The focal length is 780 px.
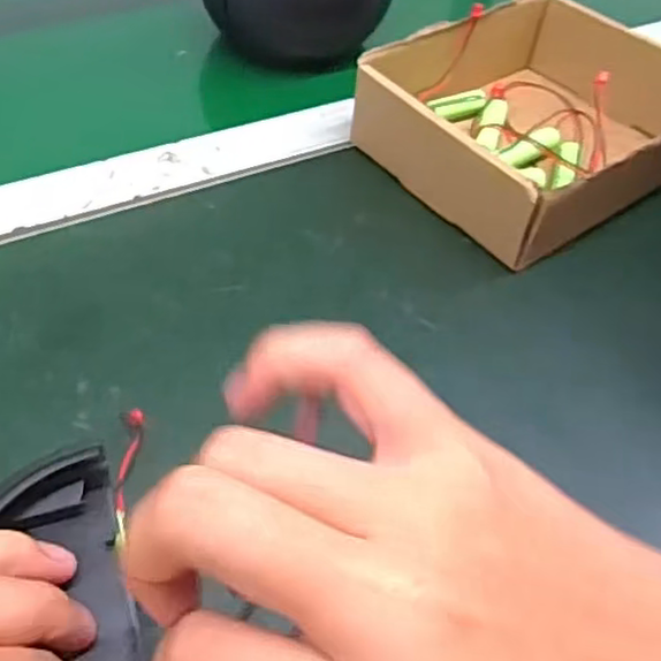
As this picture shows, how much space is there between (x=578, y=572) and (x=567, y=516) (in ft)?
0.040

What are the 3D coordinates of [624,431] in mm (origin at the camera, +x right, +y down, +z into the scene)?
(125, 40, 362)

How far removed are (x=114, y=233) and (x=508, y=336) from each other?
0.659 feet

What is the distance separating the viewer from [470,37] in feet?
1.539

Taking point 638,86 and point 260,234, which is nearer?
point 260,234

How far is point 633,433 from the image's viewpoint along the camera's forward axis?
1.186 feet

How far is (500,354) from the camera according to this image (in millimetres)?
373

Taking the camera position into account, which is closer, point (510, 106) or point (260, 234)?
point (260, 234)

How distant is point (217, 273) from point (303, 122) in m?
0.145

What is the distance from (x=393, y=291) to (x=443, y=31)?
17.5cm

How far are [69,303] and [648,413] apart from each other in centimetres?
26.7

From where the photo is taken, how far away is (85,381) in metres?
0.337

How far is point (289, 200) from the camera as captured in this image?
1.408ft

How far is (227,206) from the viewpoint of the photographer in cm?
41.7

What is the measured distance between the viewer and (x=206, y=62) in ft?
1.748

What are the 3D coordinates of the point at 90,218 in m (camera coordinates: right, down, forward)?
(-0.129, -0.061, 0.397)

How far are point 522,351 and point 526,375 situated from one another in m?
0.012

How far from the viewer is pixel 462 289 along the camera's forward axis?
0.393m

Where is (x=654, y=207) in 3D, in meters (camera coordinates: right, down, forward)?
(0.179, -0.073, 0.454)

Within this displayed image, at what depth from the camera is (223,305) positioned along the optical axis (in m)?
0.368
